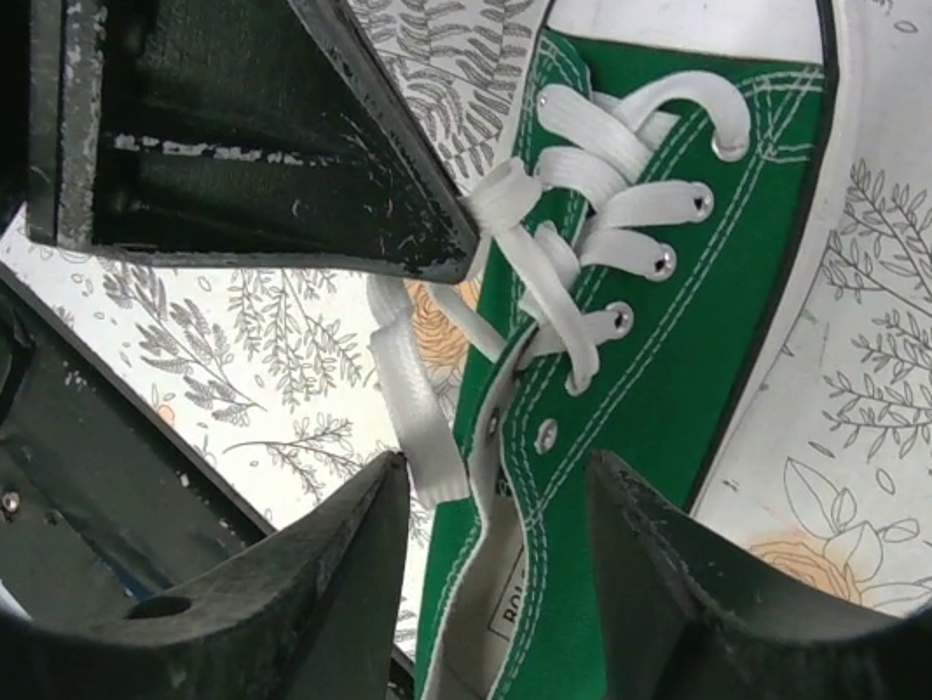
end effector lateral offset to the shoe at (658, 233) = right by 4.0 centimeters
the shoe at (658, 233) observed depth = 18.7 centimeters
